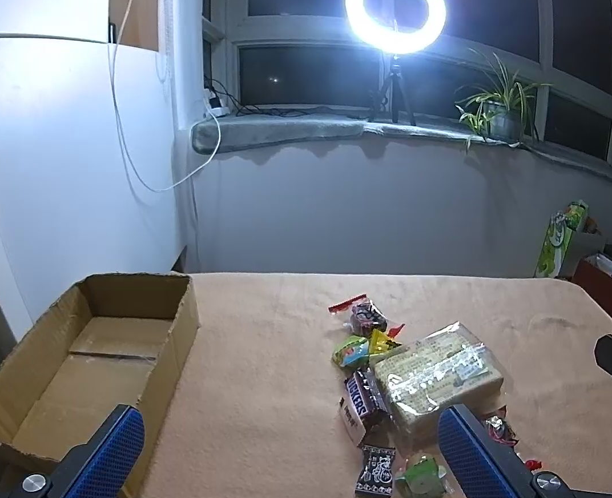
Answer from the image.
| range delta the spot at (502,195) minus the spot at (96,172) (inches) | 17 |
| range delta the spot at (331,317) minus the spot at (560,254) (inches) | -18 |
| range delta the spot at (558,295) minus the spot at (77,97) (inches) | 4 |
